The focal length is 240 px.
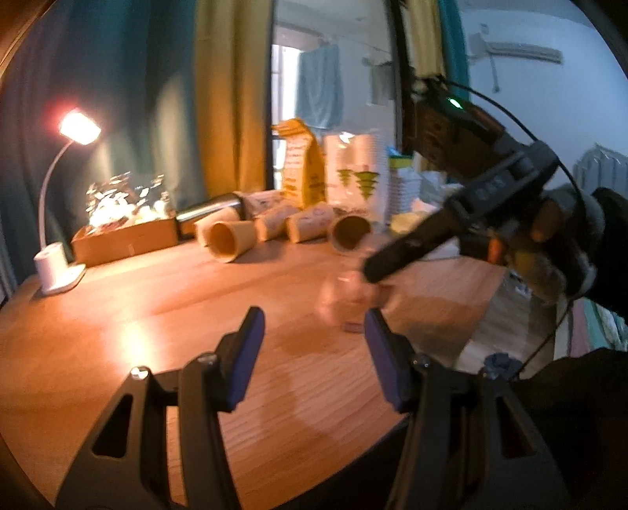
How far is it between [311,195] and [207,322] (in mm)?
403

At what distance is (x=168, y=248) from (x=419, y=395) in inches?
20.85

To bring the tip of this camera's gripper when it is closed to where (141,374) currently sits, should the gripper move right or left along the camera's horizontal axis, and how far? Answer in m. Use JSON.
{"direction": "left", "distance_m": 0.060}

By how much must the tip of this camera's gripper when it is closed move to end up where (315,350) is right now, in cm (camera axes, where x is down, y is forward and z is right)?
(5.3, 8.1, 0.3)

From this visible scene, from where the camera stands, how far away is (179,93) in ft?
1.268

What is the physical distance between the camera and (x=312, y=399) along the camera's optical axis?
0.525 feet

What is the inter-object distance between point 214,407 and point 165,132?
58.8cm

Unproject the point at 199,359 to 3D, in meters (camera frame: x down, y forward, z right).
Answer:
(0.038, 0.074, -0.041)

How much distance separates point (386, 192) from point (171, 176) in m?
0.496

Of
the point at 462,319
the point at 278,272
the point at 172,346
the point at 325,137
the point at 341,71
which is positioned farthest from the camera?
the point at 341,71

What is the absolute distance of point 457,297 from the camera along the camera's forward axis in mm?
274

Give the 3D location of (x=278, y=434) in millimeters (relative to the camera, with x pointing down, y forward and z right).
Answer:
(122, 130, -23)

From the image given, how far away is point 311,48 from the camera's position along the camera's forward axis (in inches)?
53.02

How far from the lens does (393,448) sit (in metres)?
0.117

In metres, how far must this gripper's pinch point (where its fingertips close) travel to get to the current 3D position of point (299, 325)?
0.122

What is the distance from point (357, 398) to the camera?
0.522 ft

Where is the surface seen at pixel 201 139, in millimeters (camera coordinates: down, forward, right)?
(-277, 483, -265)

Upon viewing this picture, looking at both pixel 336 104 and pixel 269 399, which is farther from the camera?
pixel 336 104

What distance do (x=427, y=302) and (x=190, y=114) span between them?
23.15 inches

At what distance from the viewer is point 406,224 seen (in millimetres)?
422

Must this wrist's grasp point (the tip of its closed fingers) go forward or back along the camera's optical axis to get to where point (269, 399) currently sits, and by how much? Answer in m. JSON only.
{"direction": "forward", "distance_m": 0.028}

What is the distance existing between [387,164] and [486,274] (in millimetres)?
294

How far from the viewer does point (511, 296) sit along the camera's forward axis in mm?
1404

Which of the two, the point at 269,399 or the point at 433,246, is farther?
the point at 269,399

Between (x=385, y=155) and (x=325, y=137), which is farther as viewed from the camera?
(x=325, y=137)

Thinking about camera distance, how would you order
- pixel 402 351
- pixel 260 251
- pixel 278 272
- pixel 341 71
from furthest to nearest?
pixel 341 71 → pixel 260 251 → pixel 278 272 → pixel 402 351

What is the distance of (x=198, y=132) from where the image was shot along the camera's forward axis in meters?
0.468
